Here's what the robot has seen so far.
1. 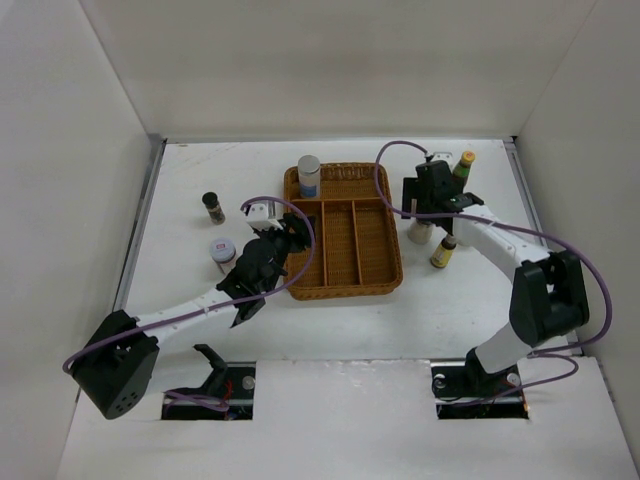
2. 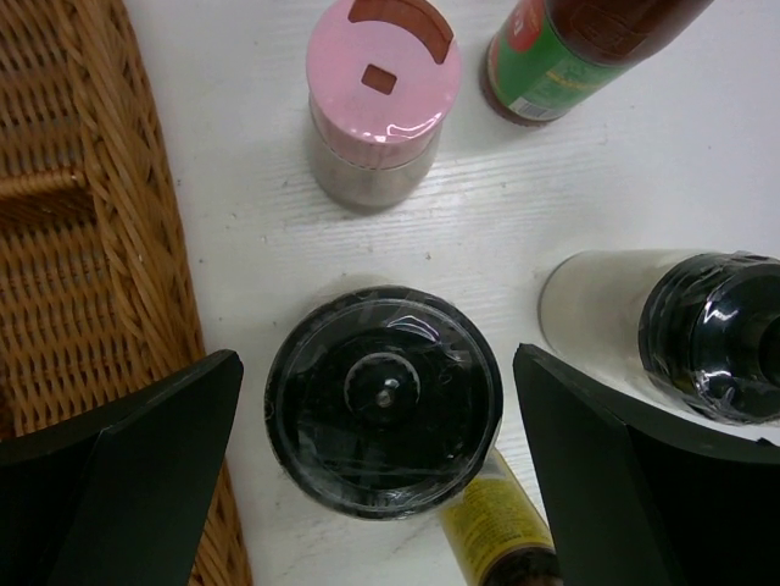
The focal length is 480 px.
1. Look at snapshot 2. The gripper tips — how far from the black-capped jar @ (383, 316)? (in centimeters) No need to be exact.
3 cm
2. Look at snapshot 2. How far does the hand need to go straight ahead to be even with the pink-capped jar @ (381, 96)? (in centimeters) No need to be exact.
6 cm
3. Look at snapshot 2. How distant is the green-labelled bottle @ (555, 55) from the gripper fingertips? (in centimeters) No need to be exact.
13 cm
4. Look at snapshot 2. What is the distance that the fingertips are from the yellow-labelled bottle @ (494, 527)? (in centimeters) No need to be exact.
9 cm
